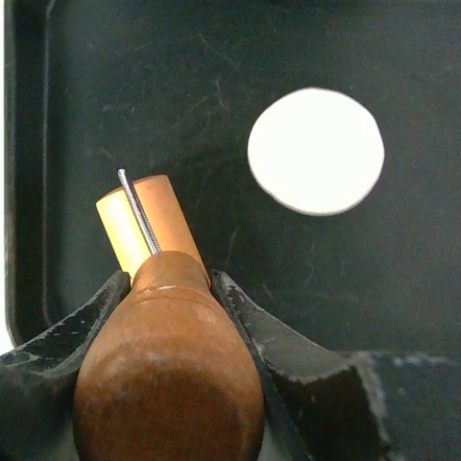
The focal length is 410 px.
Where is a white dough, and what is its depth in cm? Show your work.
Position in the image: (315, 149)
Endpoints: (267, 108), (367, 194)
Size in the image = √((367 − 267)² + (194 − 108)²) = 132 px
Real size ≈ 7.7 cm
Depth = focal length × real size ÷ size in the image = 410 × 7.7 ÷ 132 = 23.9 cm
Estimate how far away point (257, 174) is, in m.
0.240
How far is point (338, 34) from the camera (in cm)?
23.4
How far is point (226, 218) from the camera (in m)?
0.245
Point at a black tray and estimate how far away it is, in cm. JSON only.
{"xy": [431, 271], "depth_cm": 24.9}
